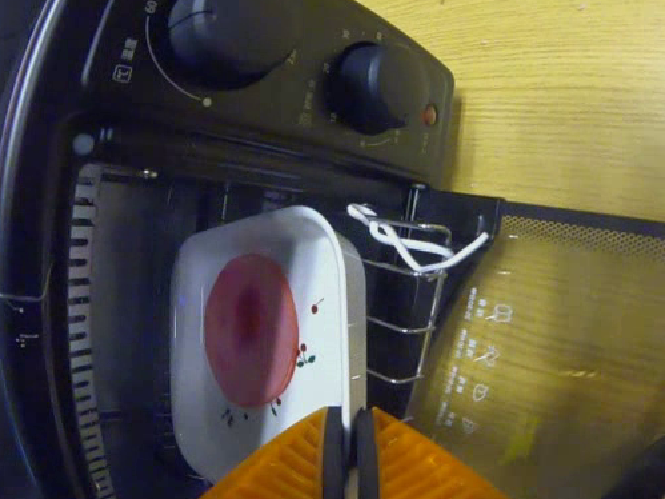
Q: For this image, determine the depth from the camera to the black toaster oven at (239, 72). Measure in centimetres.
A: 10.1 centimetres
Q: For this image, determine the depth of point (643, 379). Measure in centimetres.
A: 14.1 centimetres
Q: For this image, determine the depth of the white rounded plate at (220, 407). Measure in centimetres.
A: 20.8 centimetres
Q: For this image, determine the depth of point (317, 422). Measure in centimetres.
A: 13.3 centimetres
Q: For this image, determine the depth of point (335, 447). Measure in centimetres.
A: 11.5 centimetres
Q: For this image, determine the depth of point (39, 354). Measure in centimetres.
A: 8.8 centimetres
